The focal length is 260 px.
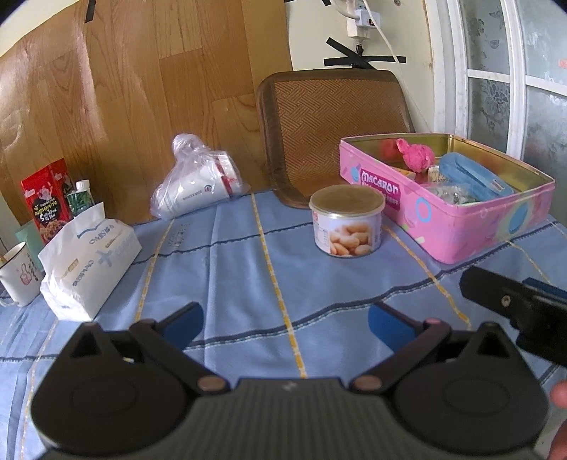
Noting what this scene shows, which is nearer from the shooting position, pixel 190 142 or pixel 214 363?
pixel 214 363

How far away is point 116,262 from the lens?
0.970ft

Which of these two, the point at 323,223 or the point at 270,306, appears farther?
the point at 323,223

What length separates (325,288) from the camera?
250 mm

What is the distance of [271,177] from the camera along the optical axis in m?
0.52

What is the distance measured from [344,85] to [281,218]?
0.34 metres

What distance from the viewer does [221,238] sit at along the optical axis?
35.8 centimetres

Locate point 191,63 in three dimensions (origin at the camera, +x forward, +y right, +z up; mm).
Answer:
(401, -190, 351)

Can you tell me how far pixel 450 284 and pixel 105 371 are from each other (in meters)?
0.28

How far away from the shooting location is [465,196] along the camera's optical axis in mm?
297

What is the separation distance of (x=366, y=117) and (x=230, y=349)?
1.731 ft

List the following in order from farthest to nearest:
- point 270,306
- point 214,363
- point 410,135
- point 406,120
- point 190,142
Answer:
point 406,120 → point 410,135 → point 190,142 → point 270,306 → point 214,363

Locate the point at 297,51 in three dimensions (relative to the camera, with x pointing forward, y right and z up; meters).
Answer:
(0.448, 0.018, 0.403)

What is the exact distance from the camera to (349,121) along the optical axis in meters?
0.51

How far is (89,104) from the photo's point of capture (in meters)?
0.37

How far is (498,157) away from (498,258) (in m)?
0.29

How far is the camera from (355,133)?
521mm

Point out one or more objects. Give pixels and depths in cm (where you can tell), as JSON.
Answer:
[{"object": "mug", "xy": [18, 280]}, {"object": "red snack box", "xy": [48, 202]}, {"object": "pink Macaron tin", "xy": [457, 230], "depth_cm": 22.7}, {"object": "round snack can", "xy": [346, 221], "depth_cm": 26.3}, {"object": "pink soft toy", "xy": [416, 159], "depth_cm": 45.1}, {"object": "tissue pack", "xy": [89, 258], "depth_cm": 26.1}]
